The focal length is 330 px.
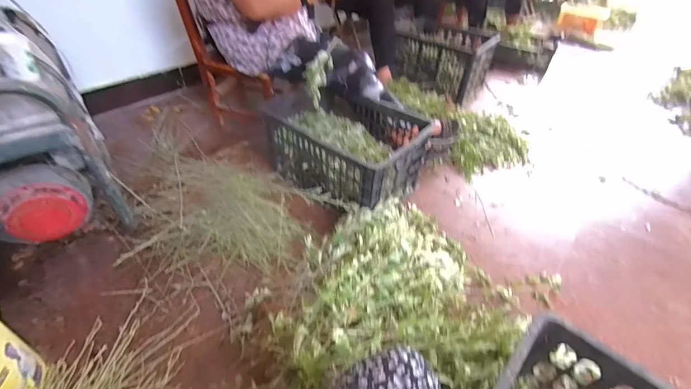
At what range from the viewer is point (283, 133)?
106.7 cm

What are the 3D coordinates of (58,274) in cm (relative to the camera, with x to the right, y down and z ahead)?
(-77.1, 21.6, 88.1)

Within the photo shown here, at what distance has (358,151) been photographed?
1.120m

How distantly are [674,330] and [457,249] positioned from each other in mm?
569

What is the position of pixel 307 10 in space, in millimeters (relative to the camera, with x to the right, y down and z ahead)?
(-134, -651, 1162)

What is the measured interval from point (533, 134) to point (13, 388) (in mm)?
1871

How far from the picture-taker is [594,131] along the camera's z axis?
5.318ft

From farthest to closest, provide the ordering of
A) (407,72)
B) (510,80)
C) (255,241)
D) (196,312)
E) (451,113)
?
(510,80) → (407,72) → (451,113) → (255,241) → (196,312)

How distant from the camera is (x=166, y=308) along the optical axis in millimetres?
827

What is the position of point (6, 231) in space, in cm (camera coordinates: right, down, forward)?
(-82.4, 8.9, 79.7)

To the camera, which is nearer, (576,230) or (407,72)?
(576,230)

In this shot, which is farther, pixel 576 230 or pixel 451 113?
pixel 451 113

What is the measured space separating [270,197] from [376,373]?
2.679 feet

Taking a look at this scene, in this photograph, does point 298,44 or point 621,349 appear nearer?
point 621,349

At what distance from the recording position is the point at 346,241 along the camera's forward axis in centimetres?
89.7

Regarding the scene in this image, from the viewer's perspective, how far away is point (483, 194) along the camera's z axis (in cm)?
119.2

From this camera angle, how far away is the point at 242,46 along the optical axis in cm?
110.4

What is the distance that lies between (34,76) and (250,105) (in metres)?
0.852

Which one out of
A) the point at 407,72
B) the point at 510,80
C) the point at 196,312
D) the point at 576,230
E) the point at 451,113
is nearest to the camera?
the point at 196,312

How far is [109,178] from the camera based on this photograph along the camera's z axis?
81.8cm

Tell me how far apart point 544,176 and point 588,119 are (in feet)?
2.407

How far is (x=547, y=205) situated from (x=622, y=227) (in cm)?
24.9

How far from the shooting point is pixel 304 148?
1.027 m
